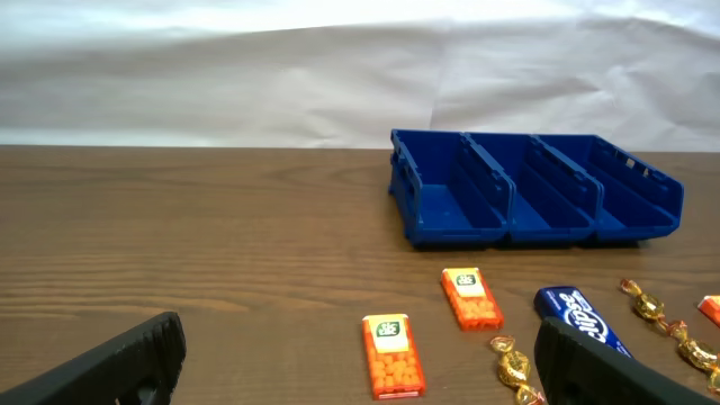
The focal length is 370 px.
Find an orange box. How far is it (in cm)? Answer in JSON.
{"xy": [394, 360], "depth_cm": 26.8}
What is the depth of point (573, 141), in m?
0.508
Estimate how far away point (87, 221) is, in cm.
41.2
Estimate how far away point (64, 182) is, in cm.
48.0
